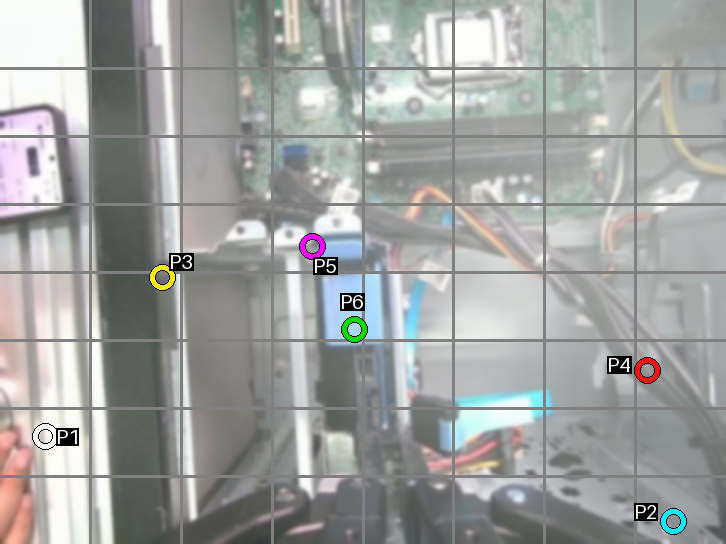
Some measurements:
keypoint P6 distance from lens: 165 millimeters.
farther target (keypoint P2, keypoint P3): Keypoint P2.
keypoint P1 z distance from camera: 335 millimeters.
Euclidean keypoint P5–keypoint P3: 54 millimeters.
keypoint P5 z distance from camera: 171 millimeters.
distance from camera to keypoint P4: 192 millimeters.
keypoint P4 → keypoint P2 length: 68 millimeters.
